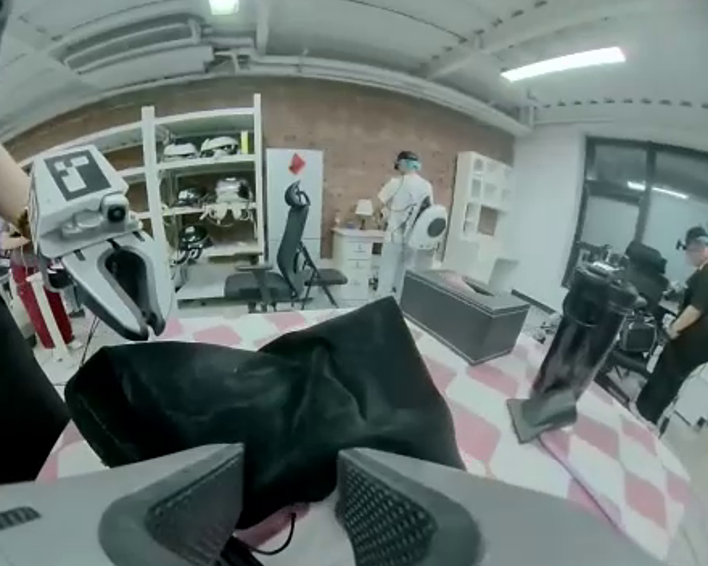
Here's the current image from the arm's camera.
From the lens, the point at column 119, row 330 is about 12.9 centimeters away.
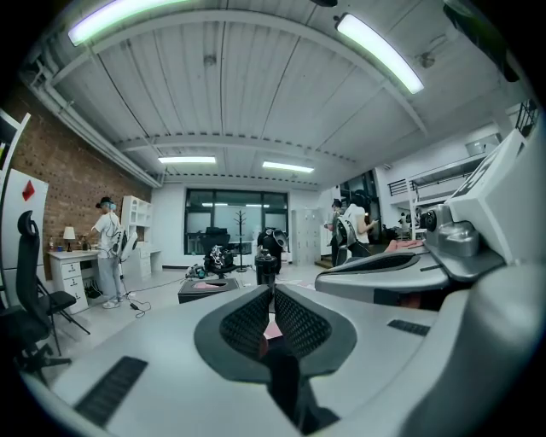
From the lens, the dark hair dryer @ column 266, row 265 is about 46.3 centimeters away.
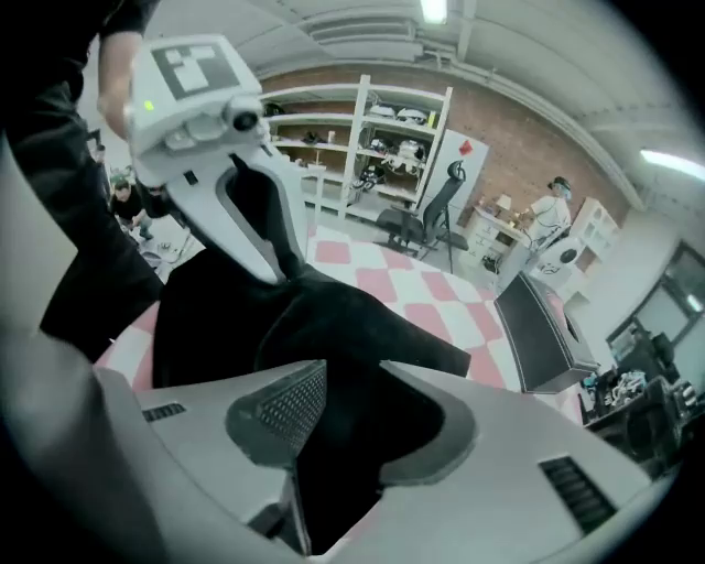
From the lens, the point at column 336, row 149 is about 198.2 centimeters away.
